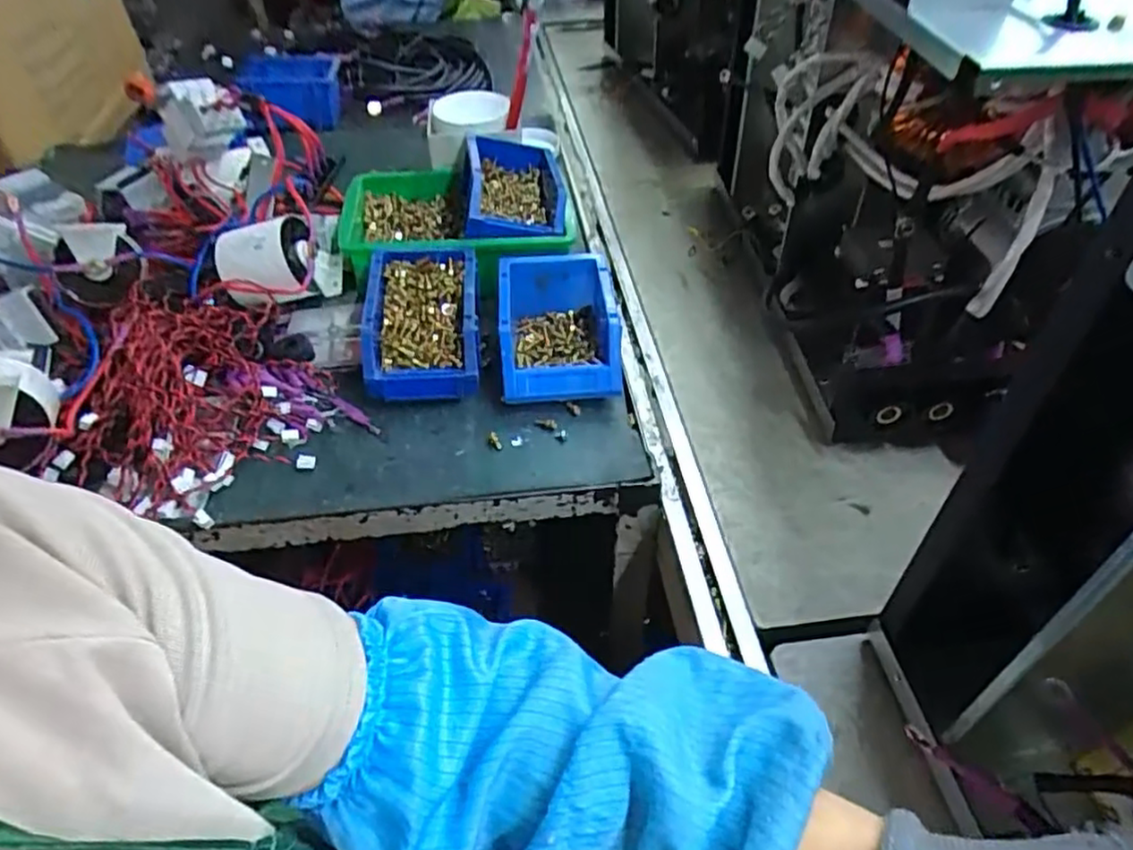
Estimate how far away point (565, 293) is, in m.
0.64
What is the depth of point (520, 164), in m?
0.74
